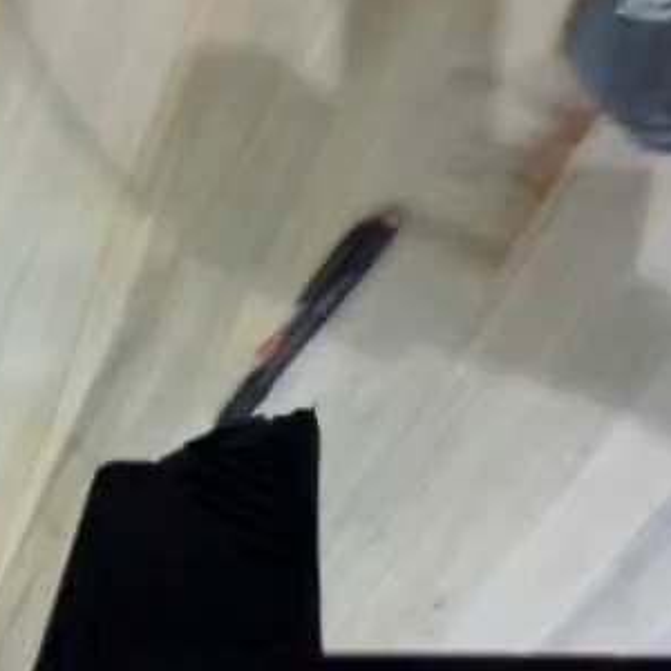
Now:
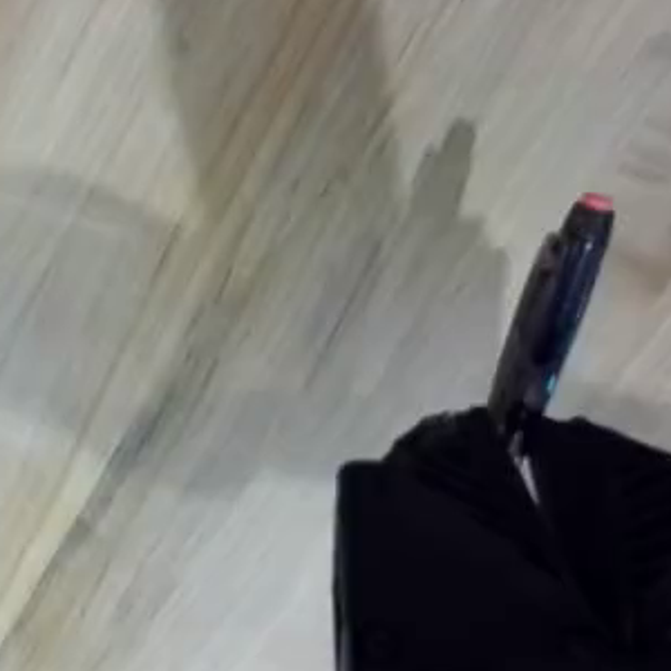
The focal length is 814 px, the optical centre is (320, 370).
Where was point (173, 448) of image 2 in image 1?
[130, 385]
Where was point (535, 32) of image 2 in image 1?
[356, 71]
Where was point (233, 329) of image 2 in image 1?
[161, 298]
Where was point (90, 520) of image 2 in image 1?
[78, 436]
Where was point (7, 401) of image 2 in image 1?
[12, 349]
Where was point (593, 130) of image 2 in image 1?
[417, 141]
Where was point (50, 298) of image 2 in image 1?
[32, 277]
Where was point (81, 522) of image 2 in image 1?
[72, 437]
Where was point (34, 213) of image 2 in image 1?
[15, 219]
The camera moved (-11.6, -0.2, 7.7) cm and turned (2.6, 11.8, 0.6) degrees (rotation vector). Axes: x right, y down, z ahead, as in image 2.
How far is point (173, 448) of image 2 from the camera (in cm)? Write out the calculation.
In image 1: (130, 385)
Lens distortion: small
Corrected for the turn = (130, 385) rotated by (-2.6, -11.8, -0.6) degrees = (-59, 428)
Parallax in x = -59 - 173 = -232 px
Pixels from centre = -59 - 320 = -379 px
Depth = (focal length * move right - pixels from centre * move ahead) / parallax = (814 * (-11.6) - (-379) * 7.7) / (-232) = (-9442.4 - (-2918.3)) / (-232) = -6524.1 / (-232) = 28.1 cm
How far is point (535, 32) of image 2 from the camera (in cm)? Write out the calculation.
In image 1: (356, 71)
Lens distortion: small
Corrected for the turn = (356, 71) rotated by (-2.6, -11.8, -0.6) degrees = (185, 109)
Parallax in x = 185 - 535 = -350 px
Pixels from centre = 185 - 320 = -135 px
Depth = (focal length * move right - pixels from centre * move ahead) / parallax = (814 * (-11.6) - (-135) * 7.7) / (-350) = (-9442.4 - (-1039.5)) / (-350) = -8402.9 / (-350) = 24.0 cm
